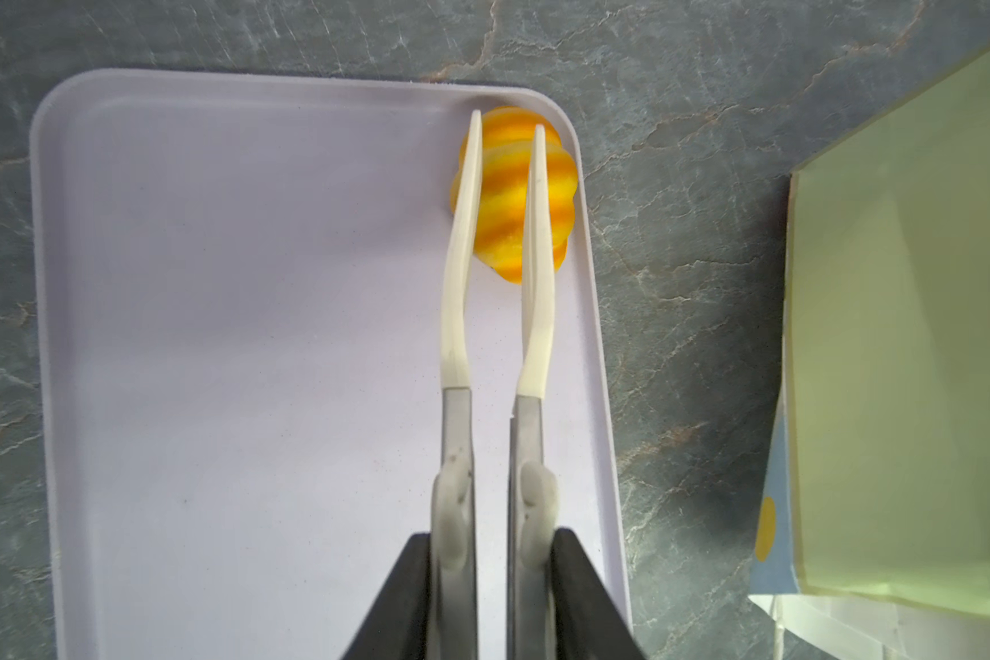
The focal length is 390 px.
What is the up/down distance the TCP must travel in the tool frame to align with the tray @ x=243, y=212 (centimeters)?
up: 5.2
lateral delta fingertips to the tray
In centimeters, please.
left: 12.2
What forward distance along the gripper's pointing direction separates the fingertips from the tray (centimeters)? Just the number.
14.5
